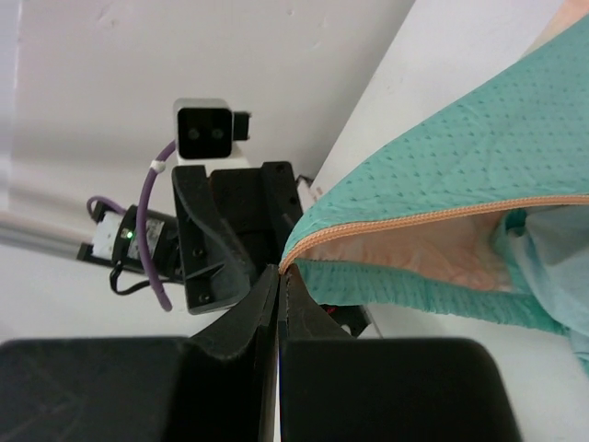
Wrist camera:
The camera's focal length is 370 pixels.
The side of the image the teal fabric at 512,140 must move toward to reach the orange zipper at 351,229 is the left.
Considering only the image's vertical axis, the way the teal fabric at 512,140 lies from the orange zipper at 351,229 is up.
